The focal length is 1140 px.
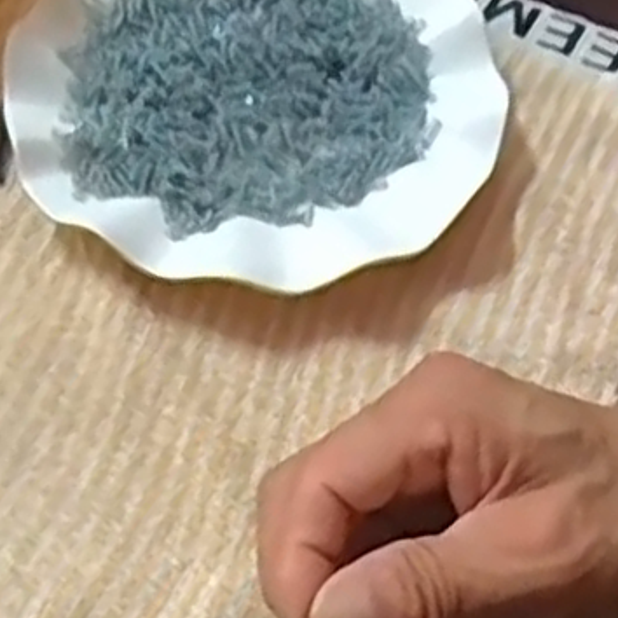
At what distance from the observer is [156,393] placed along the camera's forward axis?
37.9 centimetres

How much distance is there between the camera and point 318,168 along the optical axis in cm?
42.9

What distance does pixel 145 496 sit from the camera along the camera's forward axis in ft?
1.201

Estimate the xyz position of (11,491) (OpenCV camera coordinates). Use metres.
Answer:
(-0.095, 0.058, 0.364)

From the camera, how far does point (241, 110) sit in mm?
434

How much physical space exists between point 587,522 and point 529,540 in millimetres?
16

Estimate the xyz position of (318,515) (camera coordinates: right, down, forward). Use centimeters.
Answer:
(0.2, 5.3, 29.6)

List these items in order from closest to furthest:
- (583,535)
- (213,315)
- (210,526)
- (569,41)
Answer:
(583,535) < (210,526) < (213,315) < (569,41)

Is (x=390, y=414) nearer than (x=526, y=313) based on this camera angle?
Yes

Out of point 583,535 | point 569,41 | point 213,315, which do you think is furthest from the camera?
point 569,41

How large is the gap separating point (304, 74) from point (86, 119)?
0.087 metres

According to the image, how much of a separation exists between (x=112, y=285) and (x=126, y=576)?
101mm

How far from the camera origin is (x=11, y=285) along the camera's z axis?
15.75 inches

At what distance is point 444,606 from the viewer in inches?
11.39

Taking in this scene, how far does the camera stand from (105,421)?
0.376 m

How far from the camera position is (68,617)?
0.344 metres

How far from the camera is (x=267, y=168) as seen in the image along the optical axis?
1.398ft

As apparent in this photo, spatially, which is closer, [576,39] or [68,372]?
[68,372]

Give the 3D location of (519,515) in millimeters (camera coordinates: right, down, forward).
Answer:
(53, 52, 289)

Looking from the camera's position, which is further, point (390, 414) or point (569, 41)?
point (569, 41)

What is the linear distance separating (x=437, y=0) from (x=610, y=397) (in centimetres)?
17.4

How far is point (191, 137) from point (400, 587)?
0.661 ft

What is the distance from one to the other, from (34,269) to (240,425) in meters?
0.094
